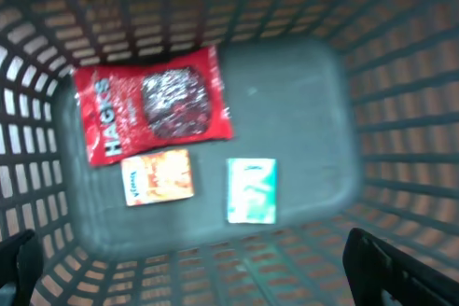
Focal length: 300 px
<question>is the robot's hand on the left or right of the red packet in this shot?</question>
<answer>right</answer>
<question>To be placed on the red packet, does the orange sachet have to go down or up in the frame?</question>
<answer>up</answer>
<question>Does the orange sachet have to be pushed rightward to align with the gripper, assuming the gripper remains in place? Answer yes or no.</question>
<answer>yes</answer>
